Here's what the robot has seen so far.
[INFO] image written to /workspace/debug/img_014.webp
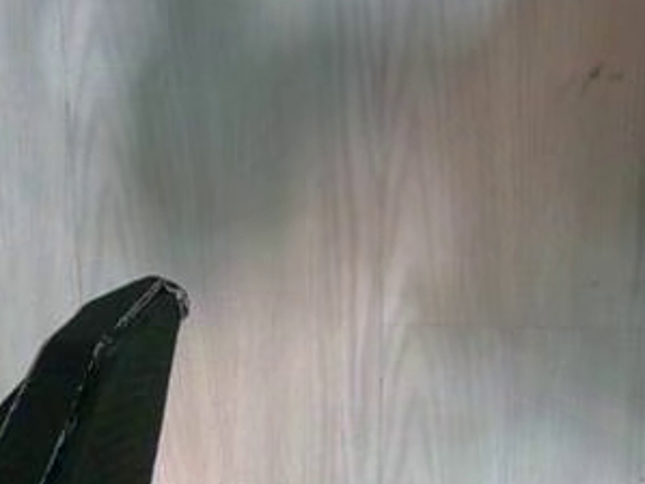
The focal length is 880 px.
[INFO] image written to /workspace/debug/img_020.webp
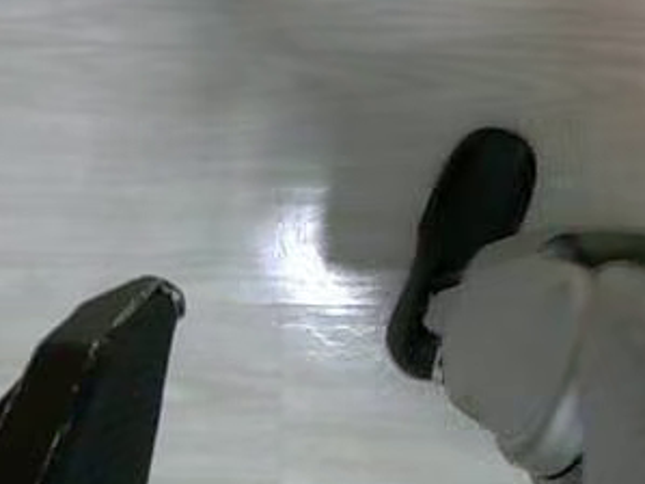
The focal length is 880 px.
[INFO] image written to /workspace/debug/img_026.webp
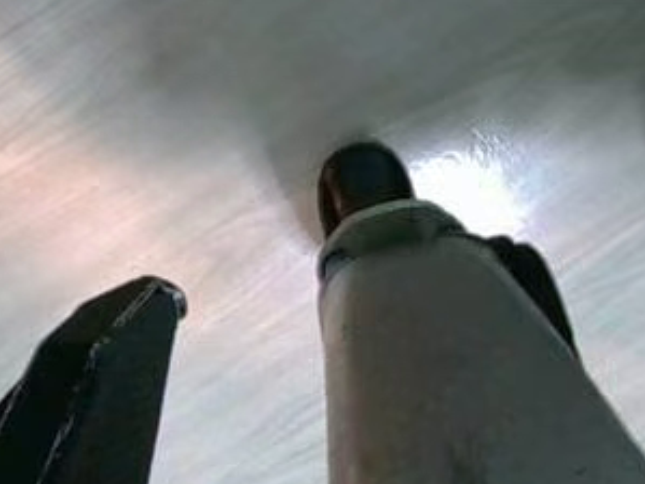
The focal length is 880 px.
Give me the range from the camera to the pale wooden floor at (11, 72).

Roughly 58.8 centimetres from the viewpoint.

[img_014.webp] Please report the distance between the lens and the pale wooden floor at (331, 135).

It's roughly 53.8 centimetres from the lens.

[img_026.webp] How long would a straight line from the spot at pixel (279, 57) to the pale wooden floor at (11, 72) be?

Estimated: 17.5 centimetres.

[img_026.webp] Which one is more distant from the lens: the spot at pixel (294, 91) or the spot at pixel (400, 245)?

That would be the spot at pixel (294, 91).

